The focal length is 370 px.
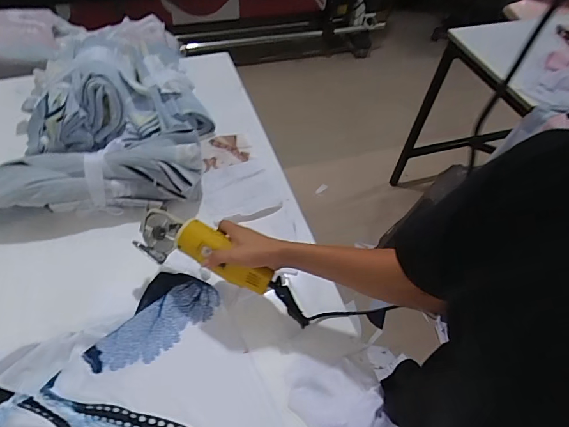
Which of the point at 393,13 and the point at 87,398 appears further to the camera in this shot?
the point at 393,13

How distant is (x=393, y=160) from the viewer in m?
2.037

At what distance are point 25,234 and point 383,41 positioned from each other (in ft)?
8.109

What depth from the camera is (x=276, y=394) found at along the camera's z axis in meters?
0.587

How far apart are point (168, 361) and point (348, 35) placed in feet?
7.761

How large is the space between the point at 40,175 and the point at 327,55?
222.2 cm

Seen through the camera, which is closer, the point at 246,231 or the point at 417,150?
the point at 246,231

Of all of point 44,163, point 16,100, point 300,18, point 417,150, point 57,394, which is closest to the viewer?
point 57,394

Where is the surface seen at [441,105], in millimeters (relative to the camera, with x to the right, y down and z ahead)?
(646, -445, 1530)

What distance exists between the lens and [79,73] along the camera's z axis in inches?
33.05

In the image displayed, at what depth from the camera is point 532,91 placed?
1200mm

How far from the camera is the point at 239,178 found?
847 millimetres

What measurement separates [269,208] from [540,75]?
1033 mm

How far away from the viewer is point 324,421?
22.17 inches

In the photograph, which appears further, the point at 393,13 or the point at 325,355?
the point at 393,13

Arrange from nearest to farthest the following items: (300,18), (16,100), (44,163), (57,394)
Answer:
(57,394)
(44,163)
(16,100)
(300,18)

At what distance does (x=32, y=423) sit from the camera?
53.3 centimetres

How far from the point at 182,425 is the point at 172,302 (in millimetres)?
193

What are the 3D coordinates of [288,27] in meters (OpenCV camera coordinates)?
(0.028, -1.183, 2.372)

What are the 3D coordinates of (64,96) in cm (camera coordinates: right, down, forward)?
(-46.6, -24.8, 78.8)

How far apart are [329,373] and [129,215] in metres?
0.502

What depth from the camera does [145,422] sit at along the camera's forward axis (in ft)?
1.808

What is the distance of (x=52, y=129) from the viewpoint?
0.759 metres
